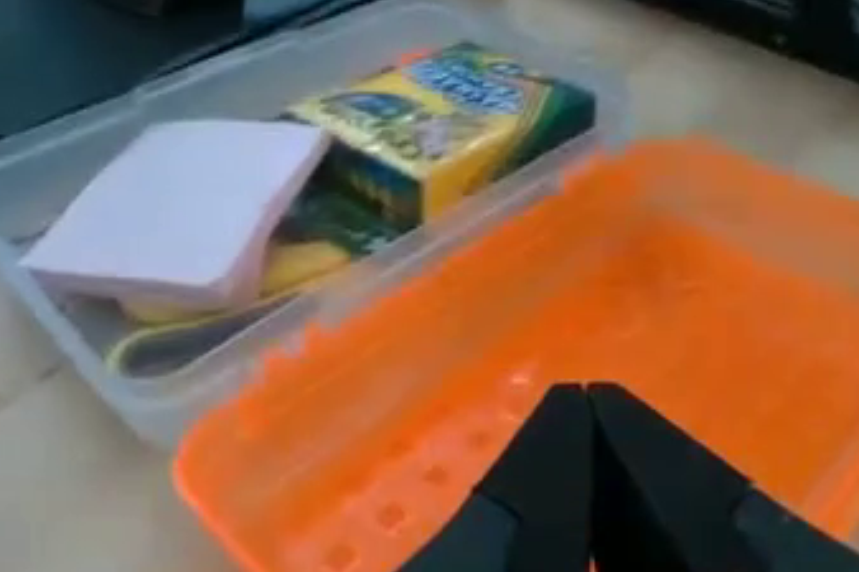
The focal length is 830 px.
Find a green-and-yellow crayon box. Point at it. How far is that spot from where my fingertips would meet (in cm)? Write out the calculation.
Where the fingertips would meet: pixel (596, 432), depth ≈ 10.9 cm
Green-and-yellow crayon box: pixel (440, 123), depth ≈ 30.9 cm
Forward = object depth - fingertip depth = 30.9 - 10.9 = 20.0 cm
Right of the fingertips ≈ -3.8 cm
Down from the fingertips ≈ -8.1 cm
Distance = √(forward² + right² + down²) = √(20.0² + (-3.8)² + (-8.1)²) = 21.9 cm
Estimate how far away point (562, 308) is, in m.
0.294
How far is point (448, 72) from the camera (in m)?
0.340
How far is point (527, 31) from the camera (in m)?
0.444
